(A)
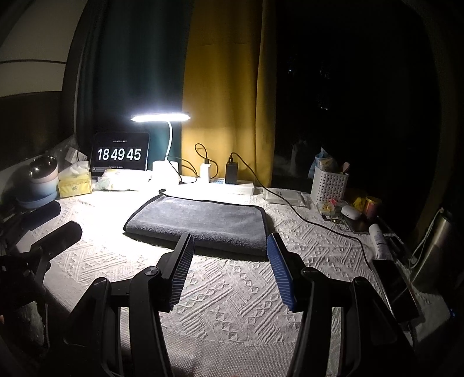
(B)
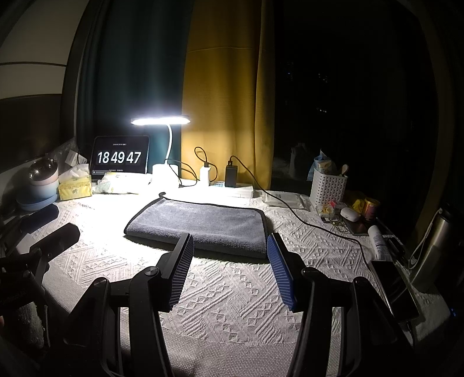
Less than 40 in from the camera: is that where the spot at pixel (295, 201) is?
yes
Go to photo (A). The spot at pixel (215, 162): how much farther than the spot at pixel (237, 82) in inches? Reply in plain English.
How much farther the spot at pixel (215, 162) is than the spot at pixel (237, 82) from the camera: 5.2 in.
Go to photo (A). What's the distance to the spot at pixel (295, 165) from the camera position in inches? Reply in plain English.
Looking through the camera, the spot at pixel (295, 165) is about 23.9 in away.
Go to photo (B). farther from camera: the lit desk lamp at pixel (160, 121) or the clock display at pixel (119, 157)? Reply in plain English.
Between the lit desk lamp at pixel (160, 121) and the clock display at pixel (119, 157), the more distant from the lens is the clock display.
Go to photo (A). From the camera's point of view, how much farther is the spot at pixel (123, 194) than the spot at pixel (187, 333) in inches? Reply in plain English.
Compared with the spot at pixel (187, 333), the spot at pixel (123, 194) is farther from the lens by 12.6 in.
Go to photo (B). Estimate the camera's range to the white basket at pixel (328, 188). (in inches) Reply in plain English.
The depth at the white basket at pixel (328, 188) is 19.7 in.
